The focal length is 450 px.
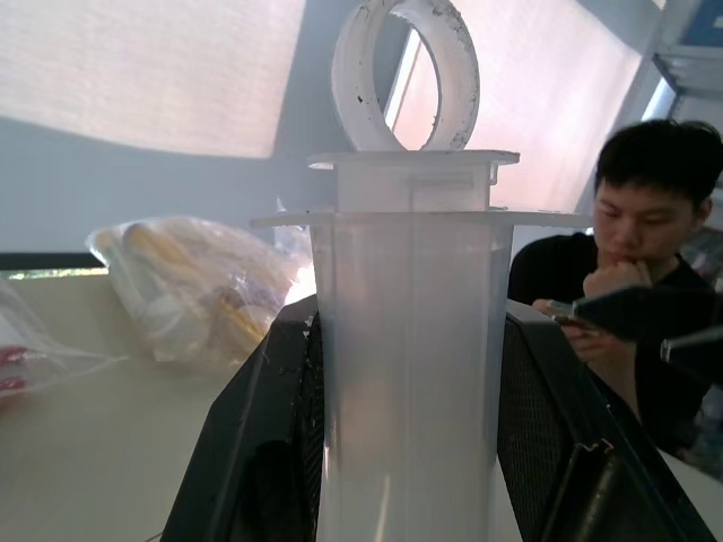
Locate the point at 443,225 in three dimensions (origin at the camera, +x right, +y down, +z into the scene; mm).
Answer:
(13, -8, 73)

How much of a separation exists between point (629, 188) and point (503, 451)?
2.772 feet

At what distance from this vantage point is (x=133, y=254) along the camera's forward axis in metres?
0.560

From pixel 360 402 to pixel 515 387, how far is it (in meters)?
0.028

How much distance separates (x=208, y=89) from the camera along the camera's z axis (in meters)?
0.854

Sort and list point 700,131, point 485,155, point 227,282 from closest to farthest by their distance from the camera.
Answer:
point 485,155
point 227,282
point 700,131

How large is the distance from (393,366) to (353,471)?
0.081ft

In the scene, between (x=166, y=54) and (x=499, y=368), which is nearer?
(x=499, y=368)

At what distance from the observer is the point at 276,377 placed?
6.7cm

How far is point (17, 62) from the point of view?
670 millimetres

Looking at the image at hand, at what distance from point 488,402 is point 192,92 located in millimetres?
909

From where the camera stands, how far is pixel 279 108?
3.209 feet

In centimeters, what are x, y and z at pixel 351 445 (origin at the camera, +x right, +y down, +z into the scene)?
(-0.2, 3.3, 8.5)

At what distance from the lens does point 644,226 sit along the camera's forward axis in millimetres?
791

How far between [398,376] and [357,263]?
21 mm

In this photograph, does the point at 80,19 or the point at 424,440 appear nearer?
the point at 424,440

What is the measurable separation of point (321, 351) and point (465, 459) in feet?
0.112

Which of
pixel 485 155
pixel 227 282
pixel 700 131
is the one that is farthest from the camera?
pixel 700 131

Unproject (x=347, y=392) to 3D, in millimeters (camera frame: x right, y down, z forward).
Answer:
(-3, 22, 83)

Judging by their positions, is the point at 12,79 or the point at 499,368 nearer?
the point at 499,368

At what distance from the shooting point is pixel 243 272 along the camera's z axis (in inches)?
21.83

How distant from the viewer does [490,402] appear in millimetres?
82

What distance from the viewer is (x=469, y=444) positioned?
0.083 metres
